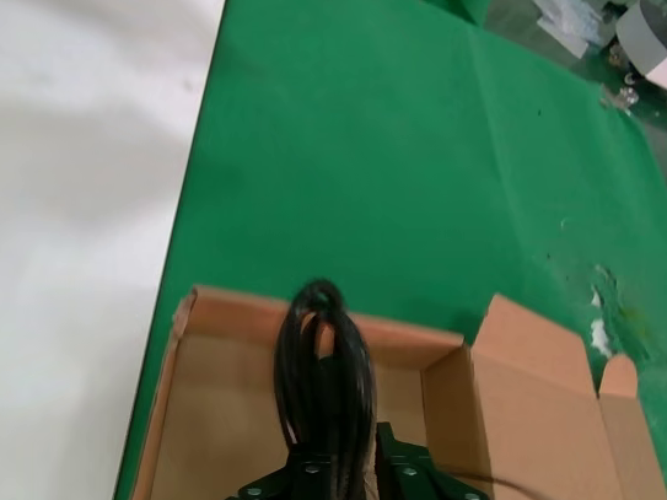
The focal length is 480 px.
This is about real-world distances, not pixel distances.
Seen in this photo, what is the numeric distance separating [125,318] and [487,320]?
9.06 inches

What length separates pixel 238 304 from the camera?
0.263m

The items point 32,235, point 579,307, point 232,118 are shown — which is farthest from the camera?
point 579,307

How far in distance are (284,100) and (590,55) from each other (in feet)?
8.657

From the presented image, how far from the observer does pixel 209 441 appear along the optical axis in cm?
26.3

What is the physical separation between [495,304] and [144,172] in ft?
0.855

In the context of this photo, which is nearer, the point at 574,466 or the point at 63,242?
the point at 63,242

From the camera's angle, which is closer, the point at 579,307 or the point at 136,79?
the point at 136,79

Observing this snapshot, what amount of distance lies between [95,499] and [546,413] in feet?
0.936

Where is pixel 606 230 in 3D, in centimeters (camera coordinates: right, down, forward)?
(30.2, -2.2, 53.0)

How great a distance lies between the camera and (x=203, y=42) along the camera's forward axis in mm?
416

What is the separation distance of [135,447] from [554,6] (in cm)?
305.1

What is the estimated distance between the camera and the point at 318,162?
404mm

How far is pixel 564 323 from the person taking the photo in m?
0.430

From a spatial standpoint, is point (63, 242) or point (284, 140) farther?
point (284, 140)

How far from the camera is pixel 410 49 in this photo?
21.41 inches

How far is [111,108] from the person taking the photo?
1.123 feet

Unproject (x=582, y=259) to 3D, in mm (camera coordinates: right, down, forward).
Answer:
(253, 10, 486)

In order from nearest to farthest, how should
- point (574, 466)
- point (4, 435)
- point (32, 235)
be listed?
point (4, 435), point (32, 235), point (574, 466)

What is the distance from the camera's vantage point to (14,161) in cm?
29.2

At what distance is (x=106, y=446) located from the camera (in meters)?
0.240

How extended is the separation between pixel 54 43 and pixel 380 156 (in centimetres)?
26.8

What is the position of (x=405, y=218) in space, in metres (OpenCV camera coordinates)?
(0.062, -0.027, 0.414)
